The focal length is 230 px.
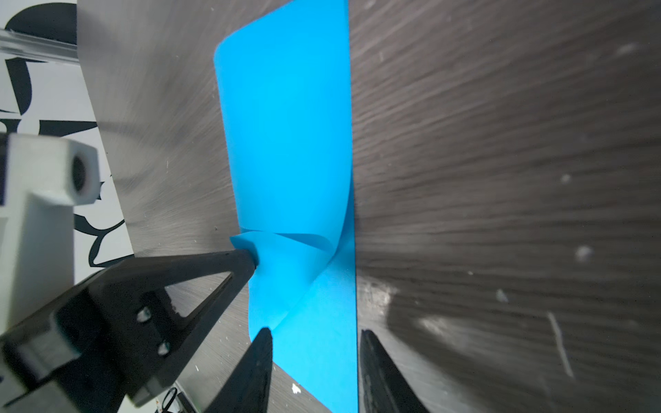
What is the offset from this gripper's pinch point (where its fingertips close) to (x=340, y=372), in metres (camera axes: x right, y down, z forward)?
(0.013, 0.032, 0.029)

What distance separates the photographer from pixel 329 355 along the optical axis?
0.127m

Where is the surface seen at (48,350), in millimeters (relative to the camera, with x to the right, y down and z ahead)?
(-106, 52, 90)

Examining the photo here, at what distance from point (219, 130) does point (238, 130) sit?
24 mm

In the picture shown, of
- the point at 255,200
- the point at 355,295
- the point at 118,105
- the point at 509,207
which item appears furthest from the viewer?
the point at 118,105

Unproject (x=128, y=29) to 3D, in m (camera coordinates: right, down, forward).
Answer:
(-0.203, -0.181, 0.248)

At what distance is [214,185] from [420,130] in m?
0.158

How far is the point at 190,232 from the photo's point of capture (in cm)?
24.4

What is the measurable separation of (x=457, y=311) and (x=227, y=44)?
16.5 cm

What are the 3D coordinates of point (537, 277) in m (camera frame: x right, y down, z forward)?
(0.058, 0.017, 0.061)

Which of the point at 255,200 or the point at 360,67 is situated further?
the point at 255,200

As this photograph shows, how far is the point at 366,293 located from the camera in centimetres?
10.1

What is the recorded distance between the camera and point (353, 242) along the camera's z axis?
3.94 inches

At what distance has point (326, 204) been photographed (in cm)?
10.7

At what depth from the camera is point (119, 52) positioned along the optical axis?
28.9 cm

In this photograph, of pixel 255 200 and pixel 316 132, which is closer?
pixel 316 132

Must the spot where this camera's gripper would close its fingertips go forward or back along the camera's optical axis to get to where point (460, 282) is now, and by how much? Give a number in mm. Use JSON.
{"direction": "back", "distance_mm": 20}

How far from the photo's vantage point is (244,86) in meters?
0.130

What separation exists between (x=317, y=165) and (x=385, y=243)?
44mm

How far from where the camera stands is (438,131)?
70 mm

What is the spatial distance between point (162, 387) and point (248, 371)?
0.091 meters

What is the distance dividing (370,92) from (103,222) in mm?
743

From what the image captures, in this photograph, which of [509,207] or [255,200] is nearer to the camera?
[509,207]

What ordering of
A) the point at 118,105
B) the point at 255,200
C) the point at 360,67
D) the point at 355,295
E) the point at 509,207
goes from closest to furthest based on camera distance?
the point at 509,207
the point at 360,67
the point at 355,295
the point at 255,200
the point at 118,105

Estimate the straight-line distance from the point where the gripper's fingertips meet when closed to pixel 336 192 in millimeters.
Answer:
58

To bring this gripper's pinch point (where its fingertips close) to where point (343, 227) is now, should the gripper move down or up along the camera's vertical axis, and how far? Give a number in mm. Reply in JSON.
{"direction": "up", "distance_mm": 42}

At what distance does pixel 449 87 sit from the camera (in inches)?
2.59
